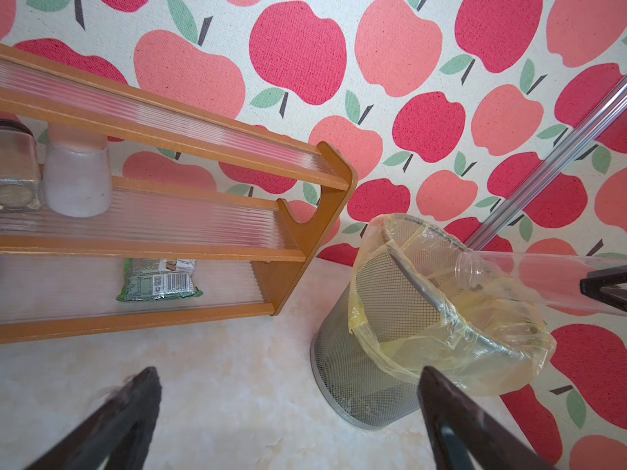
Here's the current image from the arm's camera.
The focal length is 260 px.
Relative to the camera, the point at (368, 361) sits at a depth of 37.9 cm.
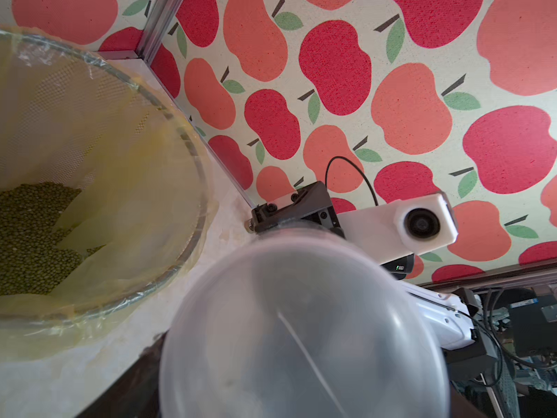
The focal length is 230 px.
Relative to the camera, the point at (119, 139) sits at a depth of 28.9 cm.
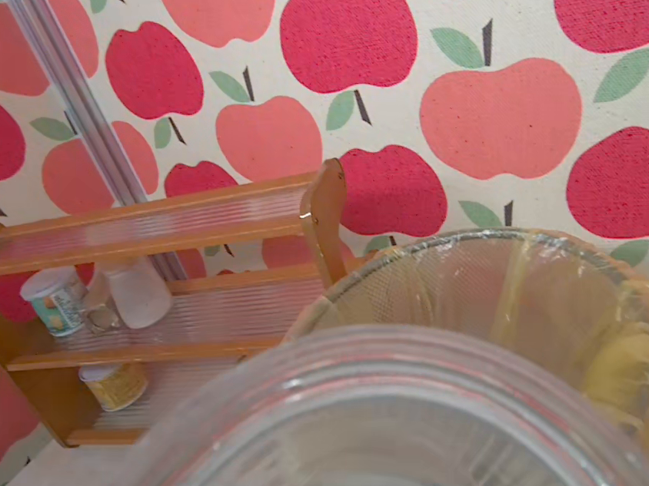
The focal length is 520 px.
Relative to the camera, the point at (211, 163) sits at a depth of 86.6 cm.
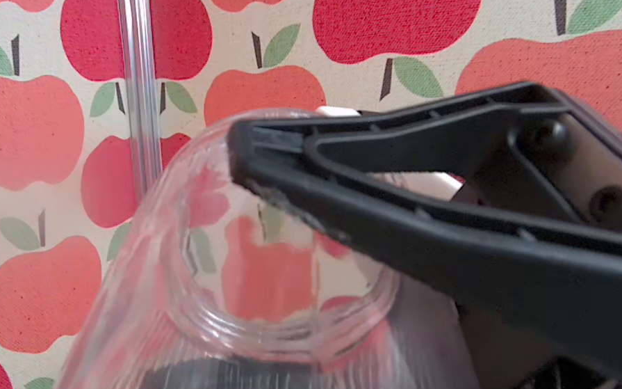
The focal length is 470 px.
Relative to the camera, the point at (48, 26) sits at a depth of 57.4 cm.
